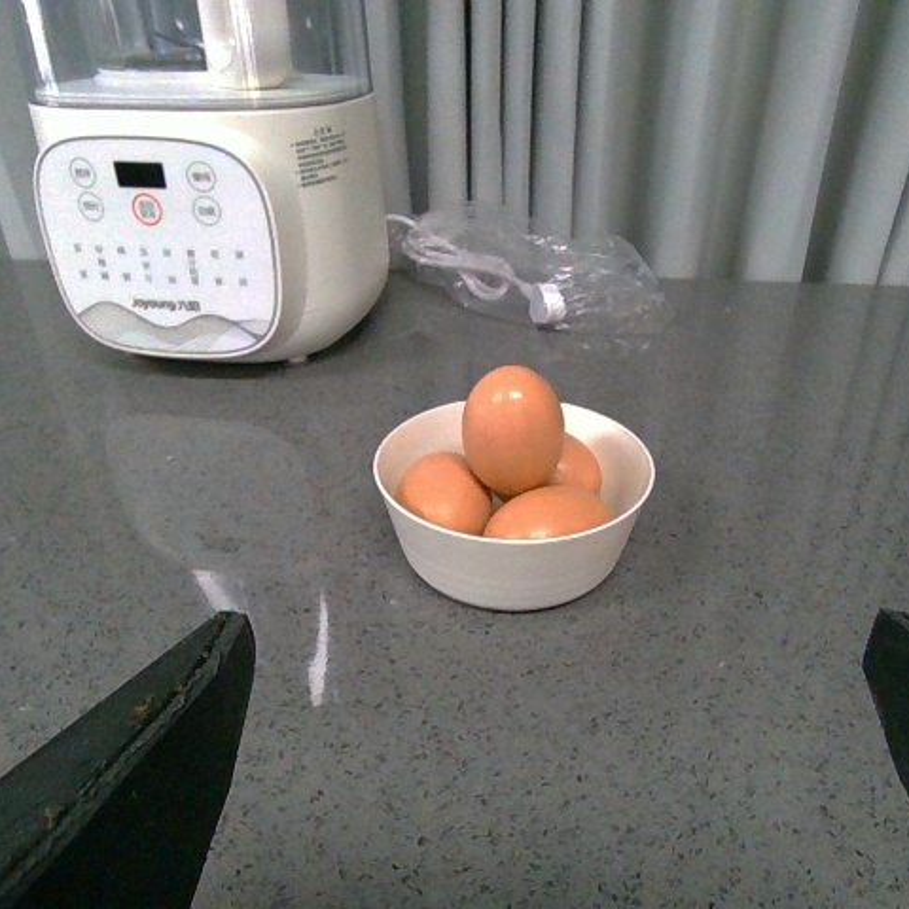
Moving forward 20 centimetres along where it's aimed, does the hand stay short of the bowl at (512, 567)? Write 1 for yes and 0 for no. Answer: 0
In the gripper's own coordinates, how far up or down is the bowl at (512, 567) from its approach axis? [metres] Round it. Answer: 0.11 metres down
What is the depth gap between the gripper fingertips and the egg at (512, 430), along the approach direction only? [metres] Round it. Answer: 0.19 metres
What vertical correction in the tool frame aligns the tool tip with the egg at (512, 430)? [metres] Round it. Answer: 0.07 metres down
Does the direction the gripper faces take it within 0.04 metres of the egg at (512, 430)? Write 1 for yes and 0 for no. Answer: 0
